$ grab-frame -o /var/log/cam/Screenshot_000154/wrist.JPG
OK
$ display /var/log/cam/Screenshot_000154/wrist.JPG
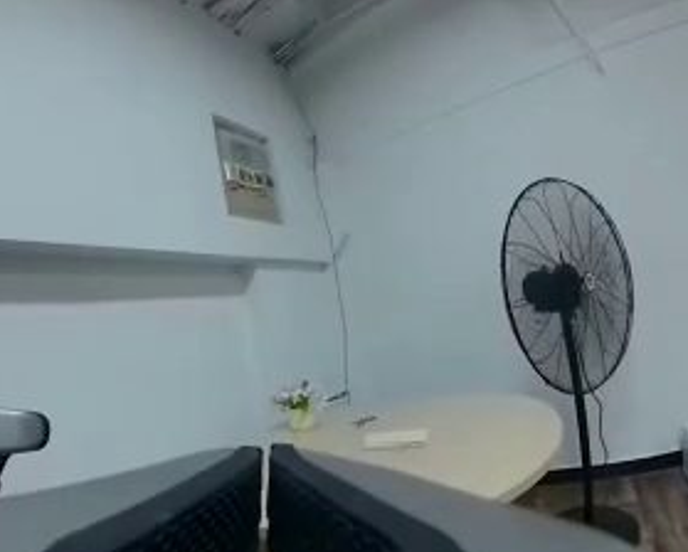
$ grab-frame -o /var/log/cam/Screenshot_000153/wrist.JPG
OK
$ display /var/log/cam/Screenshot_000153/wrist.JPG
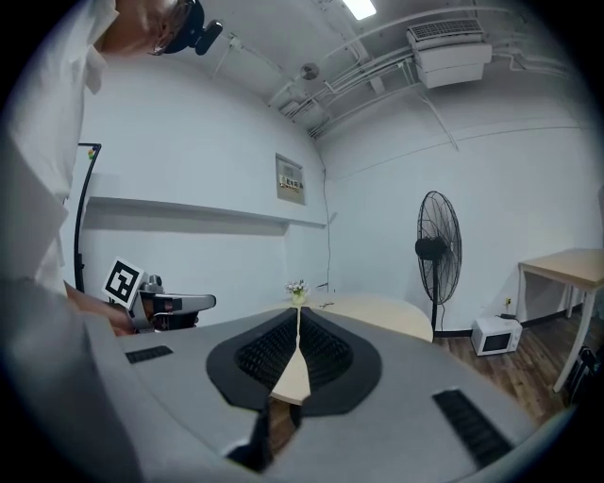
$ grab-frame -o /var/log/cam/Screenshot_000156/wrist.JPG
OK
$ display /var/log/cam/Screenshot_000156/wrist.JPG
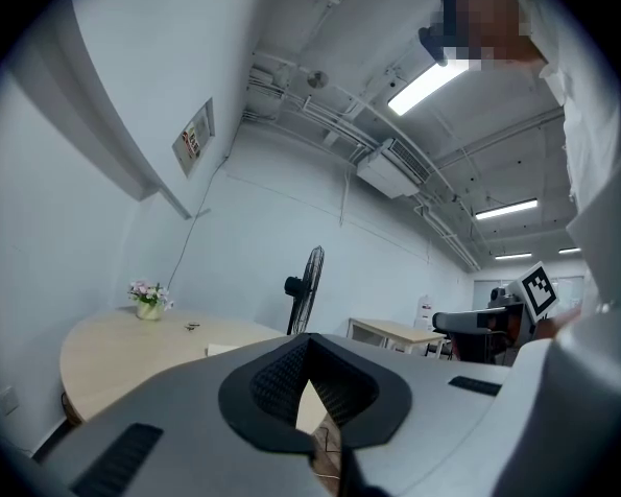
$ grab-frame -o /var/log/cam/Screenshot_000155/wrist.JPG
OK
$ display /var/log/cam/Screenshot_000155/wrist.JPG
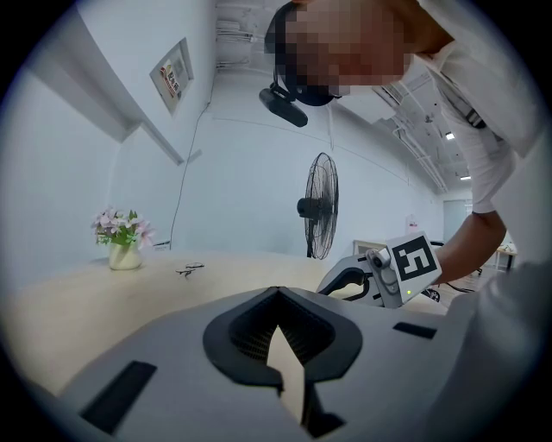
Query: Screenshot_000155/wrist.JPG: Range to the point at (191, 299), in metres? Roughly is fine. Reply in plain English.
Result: Roughly 0.2 meters from the viewpoint.
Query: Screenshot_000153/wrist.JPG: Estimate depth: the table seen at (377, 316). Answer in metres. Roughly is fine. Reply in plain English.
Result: Around 0.7 meters.
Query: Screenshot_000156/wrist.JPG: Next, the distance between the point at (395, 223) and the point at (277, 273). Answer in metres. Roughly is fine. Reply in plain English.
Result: 2.4 meters or so.
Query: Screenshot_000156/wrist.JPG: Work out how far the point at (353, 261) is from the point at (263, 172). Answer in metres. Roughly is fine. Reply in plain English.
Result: Somewhere around 1.8 meters.
